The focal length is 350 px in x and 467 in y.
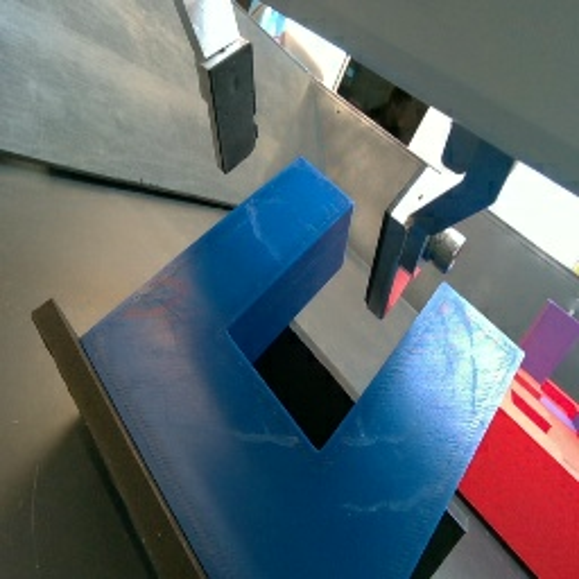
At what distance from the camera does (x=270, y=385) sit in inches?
6.07

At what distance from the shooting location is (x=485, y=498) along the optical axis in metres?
0.220

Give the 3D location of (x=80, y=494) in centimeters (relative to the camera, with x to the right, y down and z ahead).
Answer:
(-6.4, 4.8, 11.0)

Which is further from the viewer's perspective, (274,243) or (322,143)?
(322,143)

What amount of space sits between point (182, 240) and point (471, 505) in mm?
246

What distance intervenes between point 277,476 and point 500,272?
47.0 cm

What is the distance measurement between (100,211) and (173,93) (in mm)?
134

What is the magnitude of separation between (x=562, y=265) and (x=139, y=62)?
0.528 meters

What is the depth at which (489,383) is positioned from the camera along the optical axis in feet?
0.493

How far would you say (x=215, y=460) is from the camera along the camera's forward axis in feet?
0.438

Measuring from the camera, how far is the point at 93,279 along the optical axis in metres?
0.184

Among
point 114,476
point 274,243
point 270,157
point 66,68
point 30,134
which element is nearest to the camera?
point 114,476

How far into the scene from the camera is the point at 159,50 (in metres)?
0.320

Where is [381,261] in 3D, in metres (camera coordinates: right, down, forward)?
(0.045, -0.010, 0.162)

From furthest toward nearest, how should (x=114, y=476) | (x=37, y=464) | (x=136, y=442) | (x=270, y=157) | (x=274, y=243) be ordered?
(x=270, y=157)
(x=274, y=243)
(x=136, y=442)
(x=37, y=464)
(x=114, y=476)

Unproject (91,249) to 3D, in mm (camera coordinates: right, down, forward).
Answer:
(-110, -17, 201)

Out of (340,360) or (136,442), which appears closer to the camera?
(136,442)

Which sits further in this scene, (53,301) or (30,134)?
(30,134)

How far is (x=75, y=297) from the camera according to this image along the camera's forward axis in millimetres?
168

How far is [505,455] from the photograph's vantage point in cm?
21.4

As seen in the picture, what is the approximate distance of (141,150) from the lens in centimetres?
28.8

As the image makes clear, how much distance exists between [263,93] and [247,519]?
42.7 centimetres
